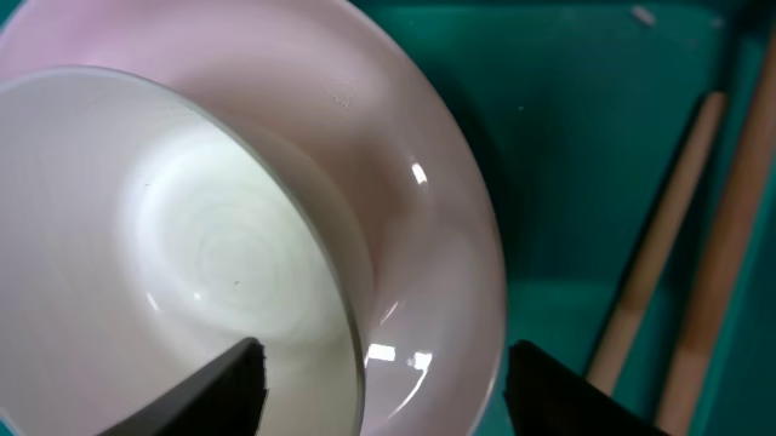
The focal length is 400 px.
For the bowl at (182,242), the stationary target, which direction must the plate at (437,206) be moved horizontally in the image?
left
Would the fingertips stop short of the bowl at (182,242) with the gripper advancing 10 centimetres?
no
